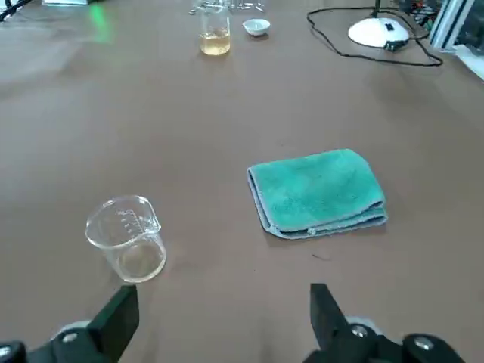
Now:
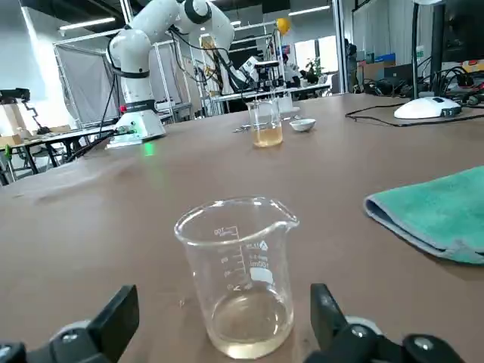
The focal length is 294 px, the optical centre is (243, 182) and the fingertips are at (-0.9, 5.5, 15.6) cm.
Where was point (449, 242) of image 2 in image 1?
[279, 219]
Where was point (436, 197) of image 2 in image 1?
[294, 177]
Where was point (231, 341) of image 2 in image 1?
[131, 274]
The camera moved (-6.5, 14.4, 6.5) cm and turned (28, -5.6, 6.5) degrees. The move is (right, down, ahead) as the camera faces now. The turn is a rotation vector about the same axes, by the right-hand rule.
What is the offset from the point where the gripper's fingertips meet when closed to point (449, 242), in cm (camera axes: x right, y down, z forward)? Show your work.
Match in image 1: (279, 219)
Lens distortion: small
With the camera's turn undone = (279, 219) rotated by (-28, 5.6, -6.5) degrees = (335, 384)
Shift in y = 384 - 242 = 142 px
Pixels from centre = 384 - 182 = 202 px
Depth = (focal length * move down - pixels from centre * move ahead) / shift = (294 * 14.4 - 202 * 6.5) / 142 = (4233.6 - 1313) / 142 = 2920.6 / 142 = 20.6 cm
Right of the camera: about 14.6 cm
Down from the camera: about 4.2 cm
From the fingertips = (right, down, depth) - fingertips = (14.6, 4.2, 20.6) - (-0.9, 5.5, 15.6) = (15.5, -1.3, 5.0) cm
Is that point where the fingertips would close? no
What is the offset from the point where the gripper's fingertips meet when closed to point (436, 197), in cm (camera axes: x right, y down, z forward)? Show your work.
Match in image 1: (294, 177)
Lens distortion: small
With the camera's turn undone = (294, 177) rotated by (-28, 5.6, -6.5) degrees = (341, 325)
Shift in y = 325 - 197 = 128 px
Pixels from centre = 325 - 182 = 143 px
Depth = (focal length * move down - pixels from centre * move ahead) / shift = (294 * 14.4 - 143 * 6.5) / 128 = (4233.6 - 929.5) / 128 = 3304.1 / 128 = 25.8 cm
Right of the camera: about 17.2 cm
Down from the camera: about 1.3 cm
From the fingertips = (right, down, depth) - fingertips = (17.2, 1.3, 25.8) - (-0.9, 5.5, 15.6) = (18.1, -4.2, 10.2) cm
Is that point where the fingertips would close? no
